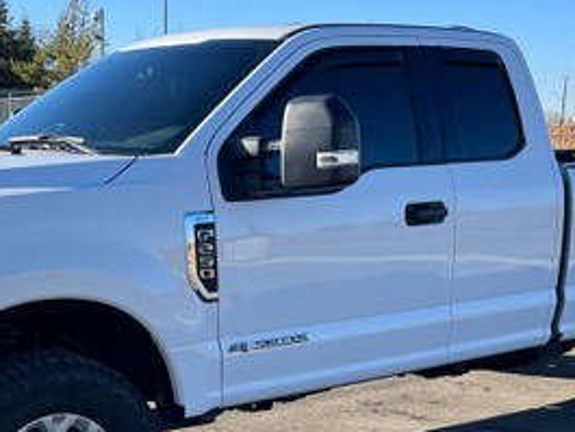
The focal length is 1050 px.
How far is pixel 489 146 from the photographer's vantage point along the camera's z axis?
16.7ft

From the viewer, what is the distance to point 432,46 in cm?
507

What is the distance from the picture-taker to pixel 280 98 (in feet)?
14.3

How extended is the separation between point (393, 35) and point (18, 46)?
54.1 metres

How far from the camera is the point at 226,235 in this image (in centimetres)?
399

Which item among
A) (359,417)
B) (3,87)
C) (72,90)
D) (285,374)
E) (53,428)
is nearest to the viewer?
(53,428)

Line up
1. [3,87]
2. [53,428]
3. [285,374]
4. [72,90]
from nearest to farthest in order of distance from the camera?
[53,428] < [285,374] < [72,90] < [3,87]

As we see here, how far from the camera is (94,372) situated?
3657 millimetres

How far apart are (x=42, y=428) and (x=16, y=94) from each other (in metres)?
40.0

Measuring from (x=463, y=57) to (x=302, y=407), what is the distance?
2.47 metres

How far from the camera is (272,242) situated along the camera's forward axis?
13.5 feet

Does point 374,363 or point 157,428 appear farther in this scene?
point 374,363

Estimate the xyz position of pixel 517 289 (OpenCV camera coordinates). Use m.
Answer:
(1.12, 0.36, 5.13)

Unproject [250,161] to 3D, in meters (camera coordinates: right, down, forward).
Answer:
(-0.14, -0.21, 4.08)

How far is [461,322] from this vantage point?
4.88m

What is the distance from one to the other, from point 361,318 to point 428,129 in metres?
0.96

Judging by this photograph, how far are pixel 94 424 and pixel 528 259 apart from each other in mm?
2440

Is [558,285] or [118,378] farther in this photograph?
[558,285]

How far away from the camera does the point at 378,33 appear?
482 centimetres

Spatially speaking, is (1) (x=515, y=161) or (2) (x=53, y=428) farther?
(1) (x=515, y=161)

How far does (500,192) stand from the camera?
500 centimetres

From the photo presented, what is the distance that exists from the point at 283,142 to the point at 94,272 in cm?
86

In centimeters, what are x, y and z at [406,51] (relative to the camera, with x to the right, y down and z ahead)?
(54, -75, 495)
